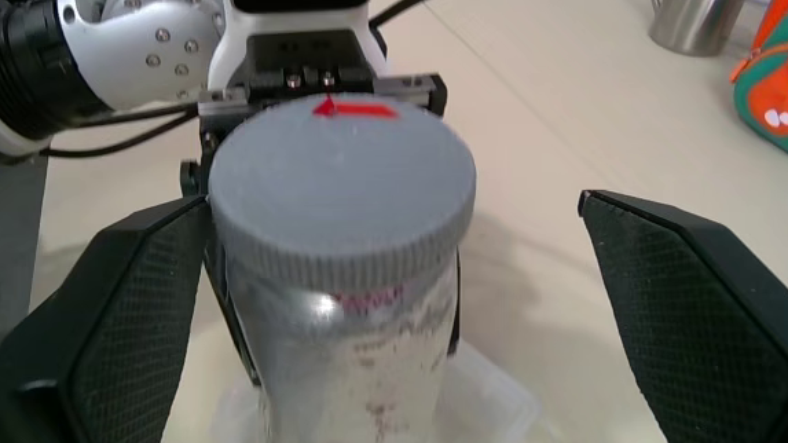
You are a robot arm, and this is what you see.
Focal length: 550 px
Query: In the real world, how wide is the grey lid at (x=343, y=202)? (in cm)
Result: 4.5 cm.
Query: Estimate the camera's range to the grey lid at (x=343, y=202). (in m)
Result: 0.088 m.
